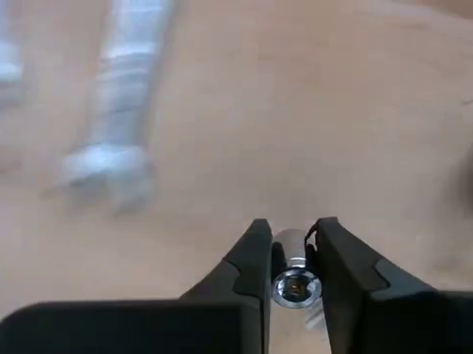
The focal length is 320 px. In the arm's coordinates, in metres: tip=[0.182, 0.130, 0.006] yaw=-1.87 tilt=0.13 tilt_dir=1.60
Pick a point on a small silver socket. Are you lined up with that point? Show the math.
Small silver socket: pixel (296, 280)
Spot straight below the gripper: (294, 232)
Error right in the picture ~ 0.002 m
Error up in the picture ~ -0.002 m
Picture right, in the arm's axes = (cos(yaw), sin(yaw)) = (cos(-1.87), sin(-1.87)) = (-0.295, -0.956)
Picture up, in the arm's axes = (-sin(yaw), cos(yaw)) = (0.956, -0.295)
Move = error right * picture right + error up * picture up = 0.002 * (-0.295, -0.956) + (-0.002) * (0.956, -0.295) = (-0.003, -0.001) m
New position = tip + move = (0.182, 0.130) + (-0.003, -0.001) = (0.179, 0.129) m
Distance to move = sqrt((-0.003)**2 + (-0.001)**2) = 0.003 m
Lined up (within 0.02 m)? 0.003 < 0.02, so yes
